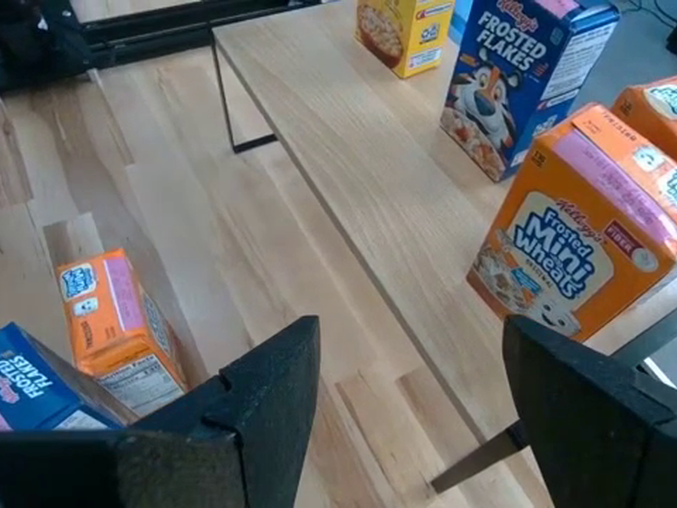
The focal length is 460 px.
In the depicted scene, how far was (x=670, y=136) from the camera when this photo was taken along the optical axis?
184mm

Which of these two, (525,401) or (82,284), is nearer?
(525,401)

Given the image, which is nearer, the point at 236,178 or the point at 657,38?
the point at 236,178

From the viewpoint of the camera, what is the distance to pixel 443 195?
31.7 cm

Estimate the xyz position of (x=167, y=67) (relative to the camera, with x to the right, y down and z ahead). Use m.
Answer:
(-0.220, -0.242, 0.608)

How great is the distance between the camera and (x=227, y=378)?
7.5 centimetres

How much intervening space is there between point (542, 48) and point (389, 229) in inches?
5.40

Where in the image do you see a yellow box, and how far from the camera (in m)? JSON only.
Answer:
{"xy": [394, 30], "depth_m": 0.361}

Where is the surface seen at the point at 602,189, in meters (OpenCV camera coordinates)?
(0.096, -0.023, 0.158)

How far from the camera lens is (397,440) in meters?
0.366

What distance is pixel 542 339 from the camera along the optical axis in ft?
0.281

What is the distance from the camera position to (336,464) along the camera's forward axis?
1.166 ft

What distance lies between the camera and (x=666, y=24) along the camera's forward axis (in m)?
2.377

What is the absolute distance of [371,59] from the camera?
0.398 meters

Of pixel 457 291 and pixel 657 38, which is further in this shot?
pixel 657 38

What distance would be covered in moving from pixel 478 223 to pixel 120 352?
0.237 m

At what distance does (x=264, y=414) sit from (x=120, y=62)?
0.653m

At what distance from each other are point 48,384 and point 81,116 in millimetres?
396
